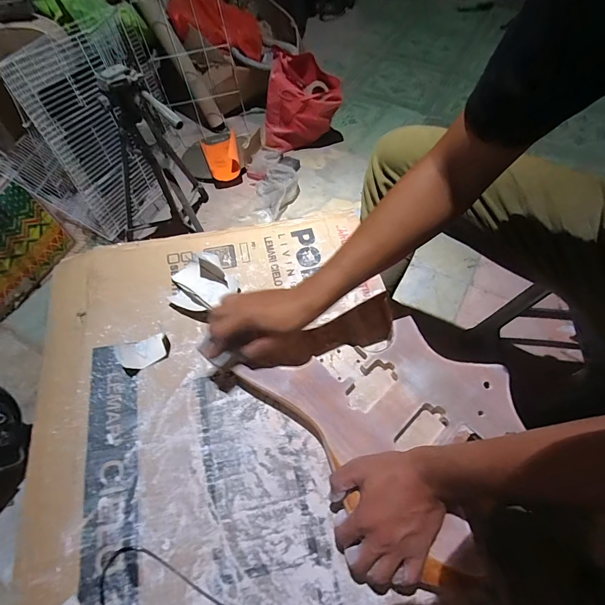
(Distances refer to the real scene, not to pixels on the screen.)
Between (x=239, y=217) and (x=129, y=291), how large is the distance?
2.360 ft

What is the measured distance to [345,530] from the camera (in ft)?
1.282

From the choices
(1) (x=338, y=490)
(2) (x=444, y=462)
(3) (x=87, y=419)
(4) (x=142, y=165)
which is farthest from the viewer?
(4) (x=142, y=165)

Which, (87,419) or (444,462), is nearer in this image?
(444,462)

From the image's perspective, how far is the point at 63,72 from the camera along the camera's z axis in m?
0.851

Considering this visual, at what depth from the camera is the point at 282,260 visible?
61.9 centimetres

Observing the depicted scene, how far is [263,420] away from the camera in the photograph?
492 mm

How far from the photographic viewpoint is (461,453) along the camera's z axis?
14.03 inches

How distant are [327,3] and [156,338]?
91.14 inches

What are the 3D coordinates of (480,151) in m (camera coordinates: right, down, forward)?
(0.184, -0.156, 0.367)

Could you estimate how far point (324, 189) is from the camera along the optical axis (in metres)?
1.299

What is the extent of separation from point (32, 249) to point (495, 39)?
2.181 meters

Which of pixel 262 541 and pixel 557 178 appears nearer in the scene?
pixel 262 541

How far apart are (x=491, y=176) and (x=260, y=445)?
1.413ft

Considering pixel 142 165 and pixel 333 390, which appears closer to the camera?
pixel 333 390

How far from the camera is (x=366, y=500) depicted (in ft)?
1.262

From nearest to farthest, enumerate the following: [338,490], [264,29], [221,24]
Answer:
[338,490] < [221,24] < [264,29]

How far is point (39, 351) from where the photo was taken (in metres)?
0.965

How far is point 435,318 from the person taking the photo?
102.6cm

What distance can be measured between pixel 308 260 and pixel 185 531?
0.425 metres

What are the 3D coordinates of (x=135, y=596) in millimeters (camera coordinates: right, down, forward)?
(-183, 322, 388)

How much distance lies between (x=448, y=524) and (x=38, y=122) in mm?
1130

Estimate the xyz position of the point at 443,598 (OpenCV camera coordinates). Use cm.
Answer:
(15.9, 33.4, 40.0)
